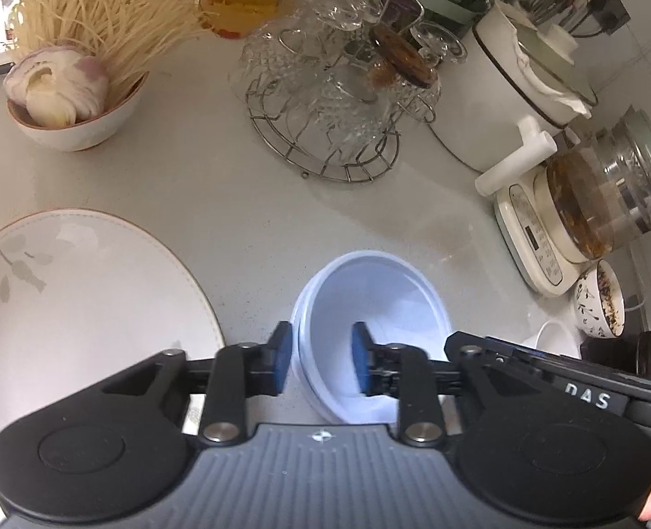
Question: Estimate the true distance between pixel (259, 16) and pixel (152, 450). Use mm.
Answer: 416

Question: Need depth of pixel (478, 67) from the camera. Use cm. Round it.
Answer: 31

